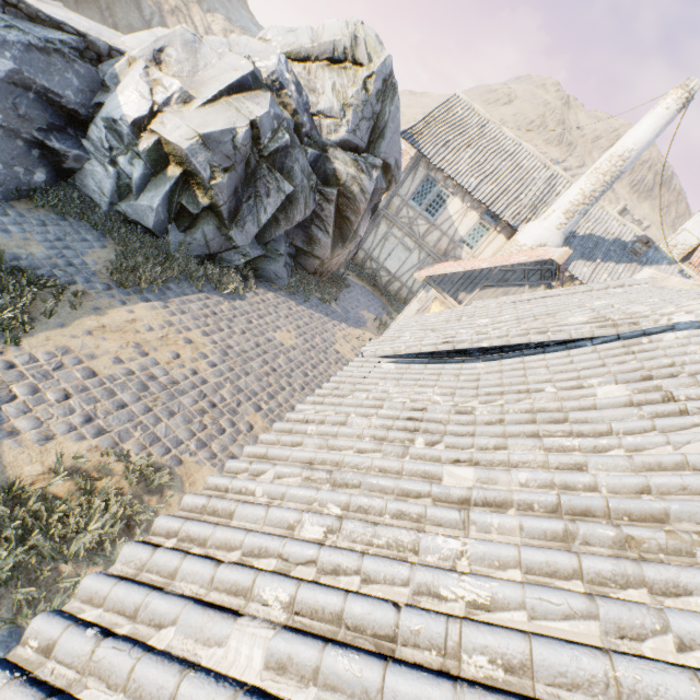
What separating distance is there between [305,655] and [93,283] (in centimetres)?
785

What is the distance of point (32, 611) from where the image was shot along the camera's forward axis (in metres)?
3.36

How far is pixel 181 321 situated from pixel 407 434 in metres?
6.60

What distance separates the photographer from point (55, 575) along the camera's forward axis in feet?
12.1

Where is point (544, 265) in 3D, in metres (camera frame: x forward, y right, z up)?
(9.29, 5.15, 2.25)

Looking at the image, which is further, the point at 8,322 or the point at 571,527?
the point at 8,322

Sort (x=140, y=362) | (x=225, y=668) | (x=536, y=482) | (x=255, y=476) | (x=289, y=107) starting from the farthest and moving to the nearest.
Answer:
1. (x=289, y=107)
2. (x=140, y=362)
3. (x=255, y=476)
4. (x=536, y=482)
5. (x=225, y=668)

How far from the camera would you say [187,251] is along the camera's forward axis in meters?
9.27

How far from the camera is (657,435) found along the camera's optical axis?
1.92m

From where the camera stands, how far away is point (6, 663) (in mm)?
1247

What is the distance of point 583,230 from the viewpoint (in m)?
15.0

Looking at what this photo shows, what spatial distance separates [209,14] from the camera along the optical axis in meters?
48.0

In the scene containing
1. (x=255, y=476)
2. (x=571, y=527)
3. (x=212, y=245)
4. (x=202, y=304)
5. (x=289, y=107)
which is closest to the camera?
(x=571, y=527)

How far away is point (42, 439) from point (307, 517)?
465cm

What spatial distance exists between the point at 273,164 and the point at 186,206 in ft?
9.15

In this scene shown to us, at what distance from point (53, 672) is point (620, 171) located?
55.9 ft

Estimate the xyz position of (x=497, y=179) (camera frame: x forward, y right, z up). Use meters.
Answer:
(15.17, 6.38, 7.37)

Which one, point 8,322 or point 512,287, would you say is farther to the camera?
point 512,287

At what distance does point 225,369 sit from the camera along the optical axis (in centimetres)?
730

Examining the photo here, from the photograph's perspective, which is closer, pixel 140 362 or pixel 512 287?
pixel 140 362

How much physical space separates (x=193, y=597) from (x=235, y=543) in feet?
0.89

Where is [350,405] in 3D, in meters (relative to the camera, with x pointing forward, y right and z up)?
(3.18, 0.00, -0.50)

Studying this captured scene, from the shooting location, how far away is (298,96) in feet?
34.0
